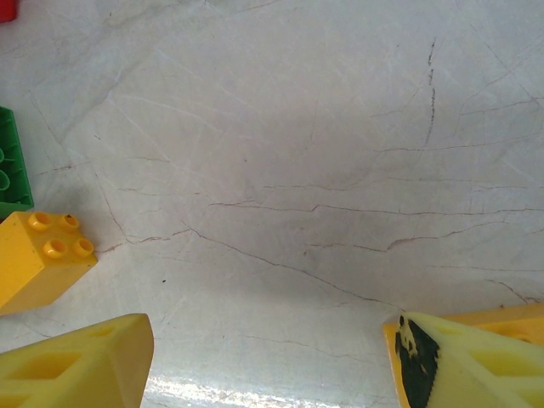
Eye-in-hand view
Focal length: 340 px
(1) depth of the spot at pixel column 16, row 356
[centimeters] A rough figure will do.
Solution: 7 centimeters.
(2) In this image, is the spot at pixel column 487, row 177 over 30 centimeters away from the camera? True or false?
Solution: False.
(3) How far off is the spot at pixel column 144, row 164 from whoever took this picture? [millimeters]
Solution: 172 millimeters.
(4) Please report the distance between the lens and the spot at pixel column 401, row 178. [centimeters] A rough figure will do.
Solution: 14 centimeters.
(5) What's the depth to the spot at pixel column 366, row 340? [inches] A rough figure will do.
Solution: 5 inches.
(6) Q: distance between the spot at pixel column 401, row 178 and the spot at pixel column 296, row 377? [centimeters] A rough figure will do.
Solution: 10 centimeters.
